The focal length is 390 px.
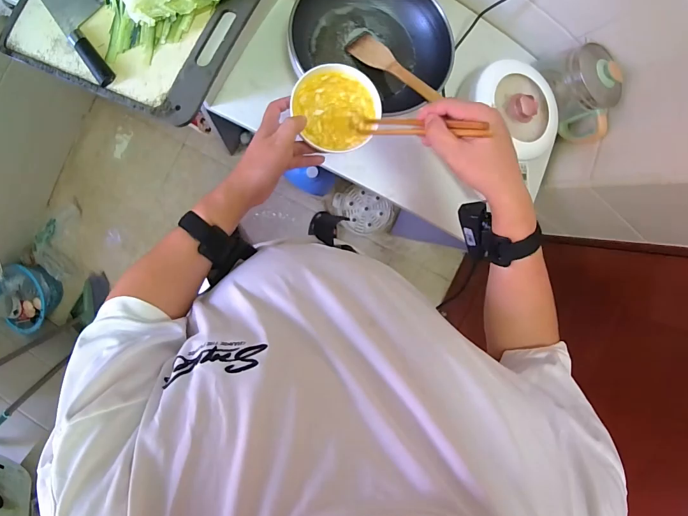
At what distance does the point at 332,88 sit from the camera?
0.48m

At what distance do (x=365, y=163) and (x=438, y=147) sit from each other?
31.1 centimetres

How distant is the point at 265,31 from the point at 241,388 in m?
0.62

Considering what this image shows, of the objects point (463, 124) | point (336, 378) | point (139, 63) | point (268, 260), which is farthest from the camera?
point (139, 63)

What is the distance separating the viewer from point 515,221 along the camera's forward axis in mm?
375

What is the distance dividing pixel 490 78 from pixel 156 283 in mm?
624

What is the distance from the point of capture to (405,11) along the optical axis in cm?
58.4

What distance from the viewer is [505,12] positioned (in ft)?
2.11

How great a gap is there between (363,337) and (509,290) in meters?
0.20

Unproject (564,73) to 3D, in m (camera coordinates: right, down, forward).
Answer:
(0.428, -0.347, 0.607)

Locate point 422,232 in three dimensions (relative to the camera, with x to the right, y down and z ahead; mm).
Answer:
(283, -90, 1401)

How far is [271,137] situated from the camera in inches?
17.17

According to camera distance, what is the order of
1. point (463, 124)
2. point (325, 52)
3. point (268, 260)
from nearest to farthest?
point (463, 124), point (268, 260), point (325, 52)

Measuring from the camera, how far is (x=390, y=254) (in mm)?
1440

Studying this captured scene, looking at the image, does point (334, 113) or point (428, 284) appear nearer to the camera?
point (334, 113)

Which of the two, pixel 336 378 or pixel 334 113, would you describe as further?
pixel 334 113

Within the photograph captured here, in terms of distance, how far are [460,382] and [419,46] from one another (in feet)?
1.88

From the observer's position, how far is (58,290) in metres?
1.15

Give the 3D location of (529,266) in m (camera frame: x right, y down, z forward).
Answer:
(0.202, 0.013, 0.394)

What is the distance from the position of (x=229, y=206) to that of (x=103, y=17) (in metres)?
0.38

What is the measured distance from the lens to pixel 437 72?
2.063ft

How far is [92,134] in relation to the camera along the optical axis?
114.7cm
